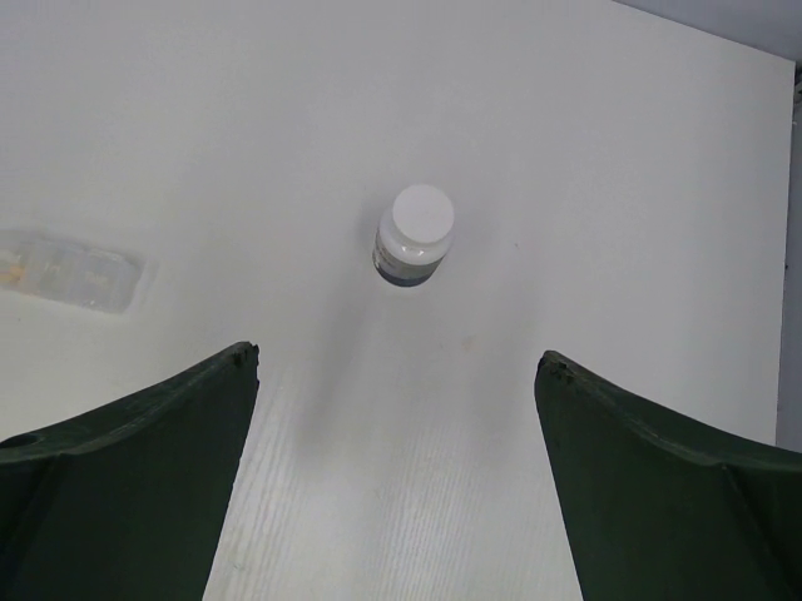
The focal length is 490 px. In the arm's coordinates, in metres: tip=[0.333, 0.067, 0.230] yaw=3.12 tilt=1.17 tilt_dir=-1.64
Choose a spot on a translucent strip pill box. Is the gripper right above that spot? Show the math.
Translucent strip pill box: pixel (70, 272)
Going straight down, the gripper lands at: (364, 408)
Offset right in the picture ≈ -0.211 m
Offset up in the picture ≈ 0.089 m
Picture right, in the arm's axes = (cos(yaw), sin(yaw)) = (cos(3.12), sin(3.12)) = (-1.000, 0.022)
Picture up, in the arm's axes = (-sin(yaw), cos(yaw)) = (-0.022, -1.000)
Move = offset right · picture right + offset up · picture up = -0.211 · (-1.000, 0.022) + 0.089 · (-0.022, -1.000) = (0.209, -0.094) m
Goal = tip + move = (0.333, 0.067) + (0.209, -0.094) = (0.542, -0.027) m
Length of the move = √(0.209² + (-0.094)²) = 0.229 m
Lined up (within 0.02 m)? 0.229 ≥ 0.02, so no
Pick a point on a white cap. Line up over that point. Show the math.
White cap: pixel (421, 207)
Going straight down, the gripper lands at: (364, 408)
Offset right in the picture ≈ 0.028 m
Offset up in the picture ≈ 0.115 m
Picture right, in the arm's axes = (cos(yaw), sin(yaw)) = (cos(3.12), sin(3.12)) = (-1.000, 0.022)
Picture up, in the arm's axes = (-sin(yaw), cos(yaw)) = (-0.022, -1.000)
Move = offset right · picture right + offset up · picture up = 0.028 · (-1.000, 0.022) + 0.115 · (-0.022, -1.000) = (-0.031, -0.114) m
Goal = tip + move = (0.333, 0.067) + (-0.031, -0.114) = (0.302, -0.047) m
Length of the move = √((-0.031)² + (-0.114)²) = 0.118 m
Lined up before moving (within 0.02 m)? 0.118 ≥ 0.02, so no
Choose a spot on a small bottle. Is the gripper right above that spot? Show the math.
Small bottle: pixel (414, 237)
Going straight down, the gripper lands at: (364, 408)
Offset right in the picture ≈ 0.024 m
Offset up in the picture ≈ 0.095 m
Picture right, in the arm's axes = (cos(yaw), sin(yaw)) = (cos(3.12), sin(3.12)) = (-1.000, 0.022)
Picture up, in the arm's axes = (-sin(yaw), cos(yaw)) = (-0.022, -1.000)
Move = offset right · picture right + offset up · picture up = 0.024 · (-1.000, 0.022) + 0.095 · (-0.022, -1.000) = (-0.026, -0.094) m
Goal = tip + move = (0.333, 0.067) + (-0.026, -0.094) = (0.307, -0.027) m
Length of the move = √((-0.026)² + (-0.094)²) = 0.098 m
Lined up (within 0.02 m)? 0.098 ≥ 0.02, so no
